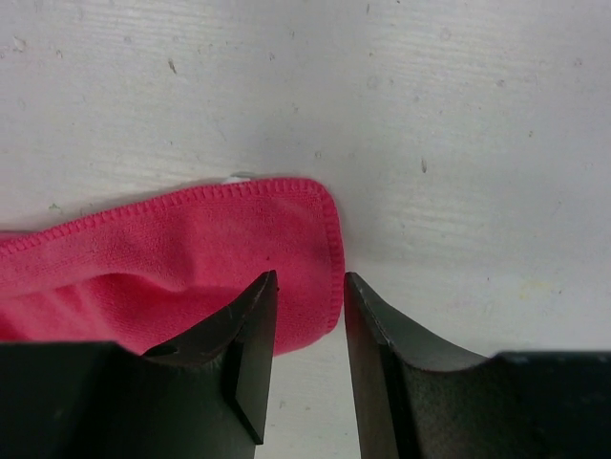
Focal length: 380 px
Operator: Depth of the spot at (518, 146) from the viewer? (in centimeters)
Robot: Approximately 14.9 cm.
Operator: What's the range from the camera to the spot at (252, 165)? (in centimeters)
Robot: Approximately 15.9 cm.
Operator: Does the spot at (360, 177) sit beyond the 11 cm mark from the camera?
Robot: yes
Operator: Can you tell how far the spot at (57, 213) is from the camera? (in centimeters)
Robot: Around 17.4 cm.
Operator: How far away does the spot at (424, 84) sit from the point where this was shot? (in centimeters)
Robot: Its depth is about 14.1 cm.
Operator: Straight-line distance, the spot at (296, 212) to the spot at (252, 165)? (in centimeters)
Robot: It comes to 2.7 cm.
